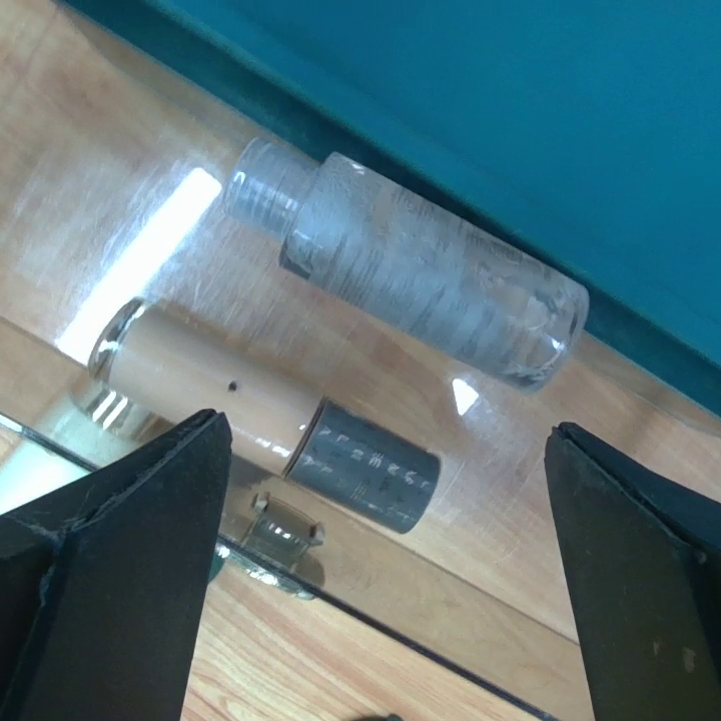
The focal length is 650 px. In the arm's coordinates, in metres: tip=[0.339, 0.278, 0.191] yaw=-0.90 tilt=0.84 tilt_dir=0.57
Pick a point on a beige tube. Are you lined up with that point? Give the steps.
Beige tube: pixel (161, 358)
Spot straight below the gripper: (353, 378)
Gap right in the image ~ -0.065 m
Gap up in the image ~ 0.015 m
Image right, in the arm's axes = (cos(yaw), sin(yaw)) = (cos(-0.90), sin(-0.90)) = (0.622, -0.783)
Image up, in the arm's axes = (-sin(yaw), cos(yaw)) = (0.783, 0.622)
Move = gap right * image right + gap up * image up = -0.065 * (0.622, -0.783) + 0.015 * (0.783, 0.622) = (-0.029, 0.060) m
Goal = tip + move = (0.339, 0.278) + (-0.029, 0.060) = (0.310, 0.338) m
Length of the move = sqrt((-0.029)**2 + 0.060**2) = 0.067 m
Lined up (within 0.02 m)? 0.067 >= 0.02, so no
